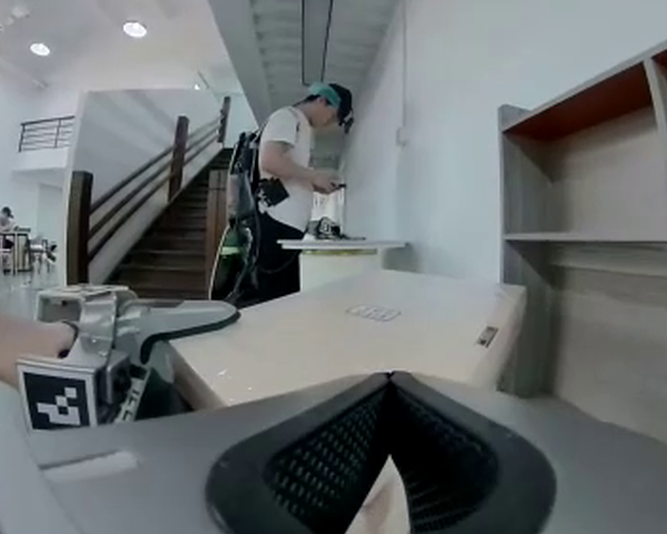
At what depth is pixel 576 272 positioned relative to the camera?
1.372ft

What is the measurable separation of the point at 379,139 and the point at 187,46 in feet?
15.412

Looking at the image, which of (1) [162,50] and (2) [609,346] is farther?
(1) [162,50]

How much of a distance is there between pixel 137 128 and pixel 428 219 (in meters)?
3.806

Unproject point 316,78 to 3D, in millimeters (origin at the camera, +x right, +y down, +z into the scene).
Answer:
(-214, -1690, 2305)

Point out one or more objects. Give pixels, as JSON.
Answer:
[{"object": "folder", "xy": [375, 312]}]

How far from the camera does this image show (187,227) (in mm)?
3718

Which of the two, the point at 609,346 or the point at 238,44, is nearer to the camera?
the point at 609,346

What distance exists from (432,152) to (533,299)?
2.728 feet

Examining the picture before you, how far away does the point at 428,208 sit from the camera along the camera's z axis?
1.150 metres

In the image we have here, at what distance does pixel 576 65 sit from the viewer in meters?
0.350

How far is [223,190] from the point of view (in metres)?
2.274

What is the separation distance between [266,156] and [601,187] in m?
1.239

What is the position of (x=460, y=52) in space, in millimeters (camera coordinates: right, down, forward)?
(433, -774, 791)

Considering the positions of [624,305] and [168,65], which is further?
[168,65]

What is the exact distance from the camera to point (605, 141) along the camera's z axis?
32.3 centimetres

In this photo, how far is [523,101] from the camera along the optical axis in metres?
0.525

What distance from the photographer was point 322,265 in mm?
989
